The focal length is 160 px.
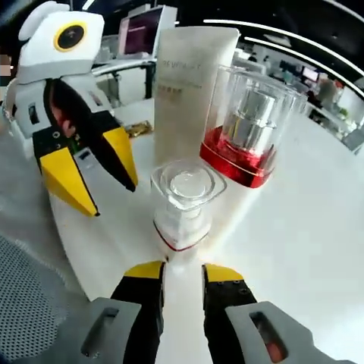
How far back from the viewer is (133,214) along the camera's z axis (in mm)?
190

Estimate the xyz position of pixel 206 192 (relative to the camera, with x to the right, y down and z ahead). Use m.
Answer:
(0.009, 0.004, 0.063)

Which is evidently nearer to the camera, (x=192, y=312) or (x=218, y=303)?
(x=218, y=303)

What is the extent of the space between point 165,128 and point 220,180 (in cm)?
6.4

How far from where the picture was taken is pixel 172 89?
9.1 cm

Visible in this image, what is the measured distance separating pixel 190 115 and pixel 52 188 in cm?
9.7

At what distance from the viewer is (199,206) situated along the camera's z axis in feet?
0.202

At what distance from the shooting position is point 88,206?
8.4 centimetres

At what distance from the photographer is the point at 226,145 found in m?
0.072

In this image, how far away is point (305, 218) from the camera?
0.203m

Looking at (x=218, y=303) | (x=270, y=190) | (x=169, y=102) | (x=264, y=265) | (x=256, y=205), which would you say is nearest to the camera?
(x=218, y=303)

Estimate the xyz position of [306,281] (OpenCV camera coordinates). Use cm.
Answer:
(16.3, 12.9, 13.2)

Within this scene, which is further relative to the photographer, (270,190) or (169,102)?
(270,190)

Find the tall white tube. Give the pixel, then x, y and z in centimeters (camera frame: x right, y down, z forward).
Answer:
(187,83), at (0.3, -5.8, 8.2)

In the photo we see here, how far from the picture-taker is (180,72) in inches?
3.17

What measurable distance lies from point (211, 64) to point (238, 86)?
21 millimetres

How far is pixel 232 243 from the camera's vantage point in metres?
0.173

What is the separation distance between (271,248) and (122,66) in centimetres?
61.8
